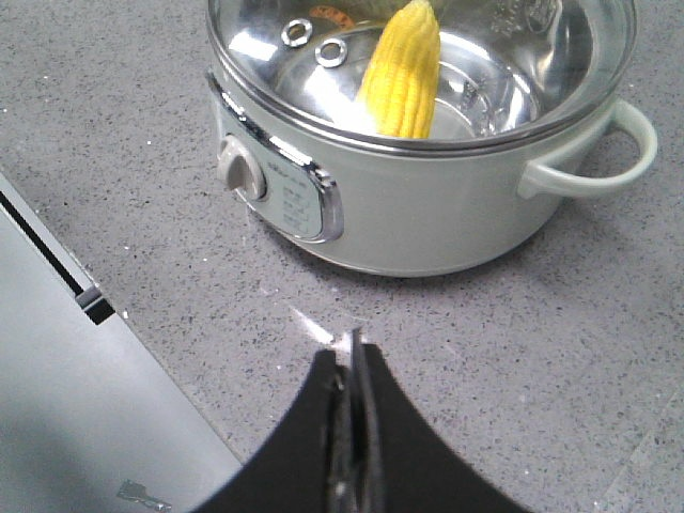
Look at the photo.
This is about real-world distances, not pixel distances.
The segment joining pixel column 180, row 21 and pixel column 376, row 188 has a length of 0.351 m.
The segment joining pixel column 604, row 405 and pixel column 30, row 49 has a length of 0.538 m.
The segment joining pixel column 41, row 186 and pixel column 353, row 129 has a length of 0.273 m.
